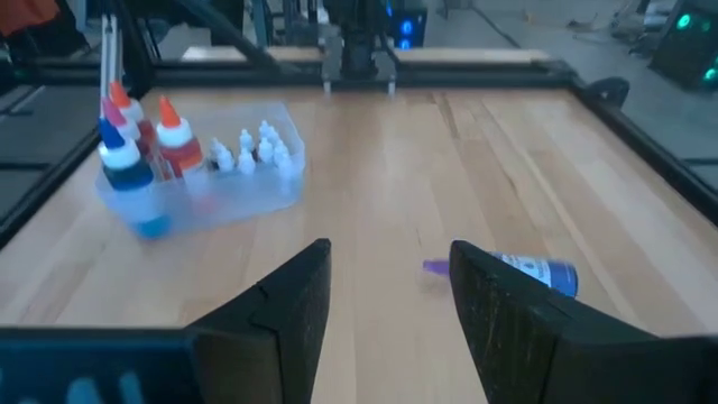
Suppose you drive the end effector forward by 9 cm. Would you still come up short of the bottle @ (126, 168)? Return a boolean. True
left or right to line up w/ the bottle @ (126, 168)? Left, I think.
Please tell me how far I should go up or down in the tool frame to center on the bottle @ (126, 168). It's 2.5 cm down in the gripper's frame.
